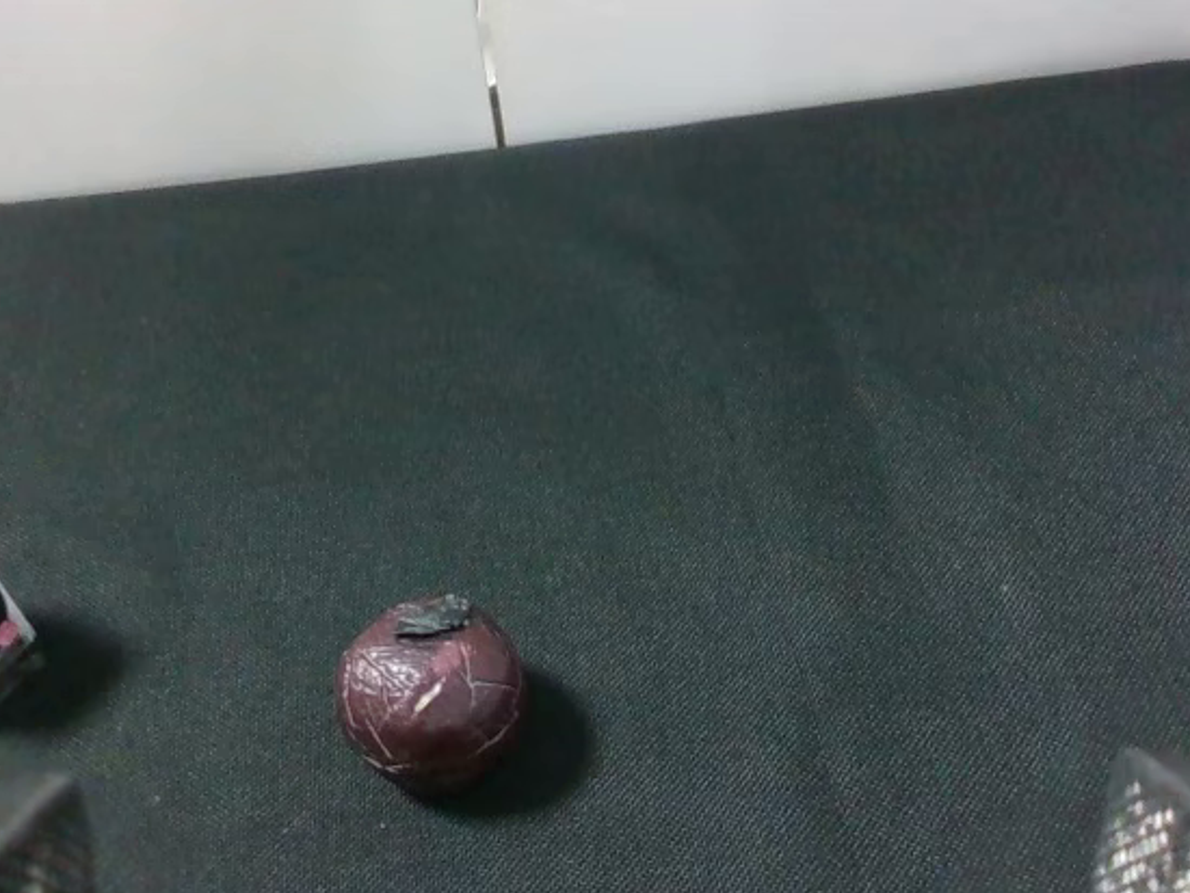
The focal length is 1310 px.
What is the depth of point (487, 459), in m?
0.52
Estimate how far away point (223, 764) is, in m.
0.44
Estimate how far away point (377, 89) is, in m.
0.66
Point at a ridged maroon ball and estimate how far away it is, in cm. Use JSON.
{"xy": [431, 682], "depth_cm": 39.1}
